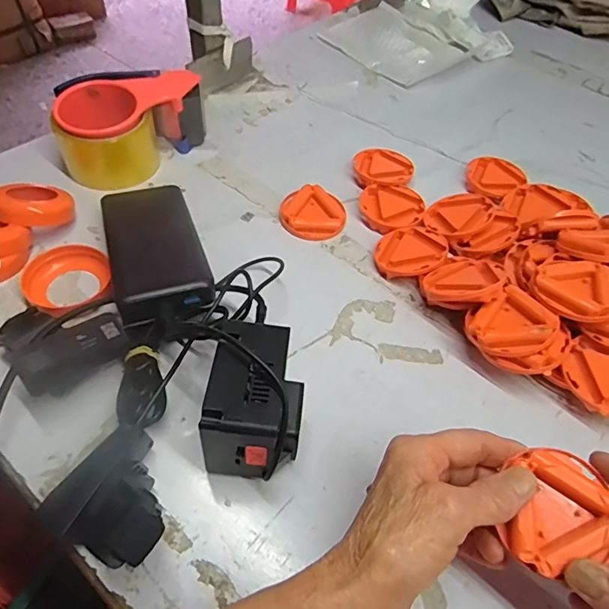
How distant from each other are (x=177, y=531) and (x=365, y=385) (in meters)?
0.16

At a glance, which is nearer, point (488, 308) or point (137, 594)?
point (137, 594)

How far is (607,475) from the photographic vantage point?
0.26 metres

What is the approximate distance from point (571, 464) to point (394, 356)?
151 millimetres

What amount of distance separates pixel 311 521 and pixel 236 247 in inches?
9.64

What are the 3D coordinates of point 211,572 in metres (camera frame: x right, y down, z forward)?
(-0.054, 0.157, 0.284)

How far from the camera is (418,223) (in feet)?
1.54

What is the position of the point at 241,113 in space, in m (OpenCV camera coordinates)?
(-0.076, -0.233, 0.593)

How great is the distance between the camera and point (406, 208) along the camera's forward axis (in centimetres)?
48.2

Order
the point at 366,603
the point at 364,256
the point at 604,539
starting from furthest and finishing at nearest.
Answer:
1. the point at 364,256
2. the point at 604,539
3. the point at 366,603

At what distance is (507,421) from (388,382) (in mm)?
90

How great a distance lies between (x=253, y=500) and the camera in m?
0.31

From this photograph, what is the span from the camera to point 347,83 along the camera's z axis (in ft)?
2.13

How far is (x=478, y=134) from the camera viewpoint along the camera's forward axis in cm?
60.5

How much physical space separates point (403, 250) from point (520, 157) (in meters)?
0.25

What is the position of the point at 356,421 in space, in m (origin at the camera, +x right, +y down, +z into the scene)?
(0.038, 0.085, 0.352)

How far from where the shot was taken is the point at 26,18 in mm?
2282

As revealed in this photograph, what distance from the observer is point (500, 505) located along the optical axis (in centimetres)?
23.7

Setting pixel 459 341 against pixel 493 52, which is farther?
pixel 493 52

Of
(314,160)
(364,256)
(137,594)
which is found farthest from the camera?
(314,160)

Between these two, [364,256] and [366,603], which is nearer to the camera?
[366,603]

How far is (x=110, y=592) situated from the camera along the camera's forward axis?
273 millimetres

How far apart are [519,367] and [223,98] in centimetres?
47.4
